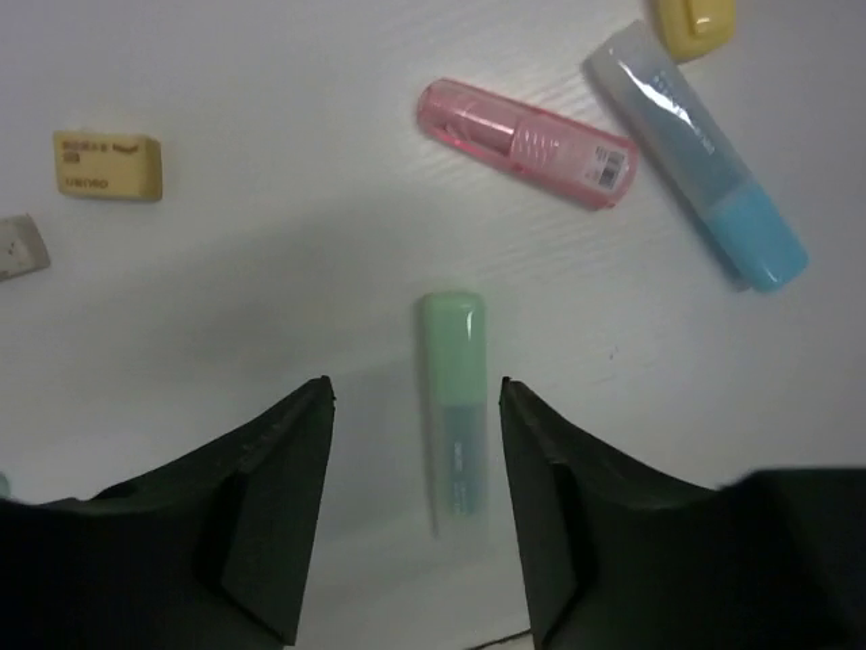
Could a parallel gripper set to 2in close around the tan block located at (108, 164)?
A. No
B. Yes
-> B.
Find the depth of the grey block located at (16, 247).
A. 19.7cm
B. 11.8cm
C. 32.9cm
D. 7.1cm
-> A.
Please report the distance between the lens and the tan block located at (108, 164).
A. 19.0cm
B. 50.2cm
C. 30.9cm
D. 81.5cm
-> A.
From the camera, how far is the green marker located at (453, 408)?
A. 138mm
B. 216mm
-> B.
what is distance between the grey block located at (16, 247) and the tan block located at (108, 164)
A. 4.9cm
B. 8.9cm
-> A.
